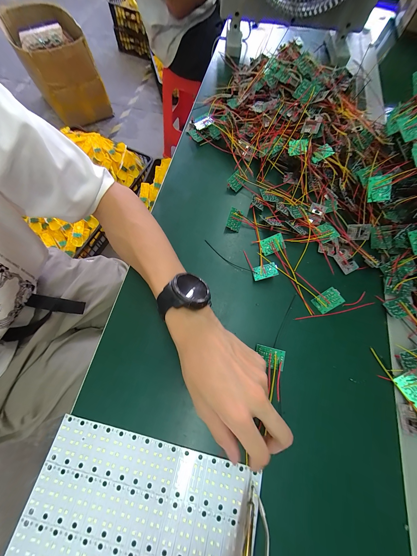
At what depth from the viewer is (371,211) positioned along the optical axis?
345 mm

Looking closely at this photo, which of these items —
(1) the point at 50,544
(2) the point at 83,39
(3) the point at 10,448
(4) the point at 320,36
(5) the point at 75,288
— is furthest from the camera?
(2) the point at 83,39

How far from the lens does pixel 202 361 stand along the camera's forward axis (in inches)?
7.70

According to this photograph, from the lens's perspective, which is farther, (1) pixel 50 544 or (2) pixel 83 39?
(2) pixel 83 39

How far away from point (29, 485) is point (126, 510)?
102.4 centimetres

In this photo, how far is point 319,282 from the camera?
296 mm

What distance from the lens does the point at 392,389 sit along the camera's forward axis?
26.0 cm

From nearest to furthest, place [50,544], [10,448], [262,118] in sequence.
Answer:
[50,544] → [262,118] → [10,448]

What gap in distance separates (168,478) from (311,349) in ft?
0.819

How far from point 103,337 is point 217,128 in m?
0.421

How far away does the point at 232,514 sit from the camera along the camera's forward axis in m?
0.210

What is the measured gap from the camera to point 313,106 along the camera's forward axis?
1.100 ft

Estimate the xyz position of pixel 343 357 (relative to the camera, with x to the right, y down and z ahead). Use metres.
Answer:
(0.199, 0.118, 0.289)

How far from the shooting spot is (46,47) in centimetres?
120.6

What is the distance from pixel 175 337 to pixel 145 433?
12.8 centimetres

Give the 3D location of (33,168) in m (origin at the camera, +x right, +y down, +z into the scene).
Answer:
(-0.192, -0.120, 0.215)

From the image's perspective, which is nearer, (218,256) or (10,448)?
(218,256)

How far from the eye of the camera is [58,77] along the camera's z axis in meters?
1.289

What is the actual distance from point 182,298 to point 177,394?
0.442 ft

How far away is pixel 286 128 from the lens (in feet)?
1.166

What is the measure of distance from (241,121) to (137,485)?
0.579 meters

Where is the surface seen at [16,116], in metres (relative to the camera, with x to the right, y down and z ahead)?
(-0.187, -0.157, 0.191)

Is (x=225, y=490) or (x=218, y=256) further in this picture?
(x=218, y=256)
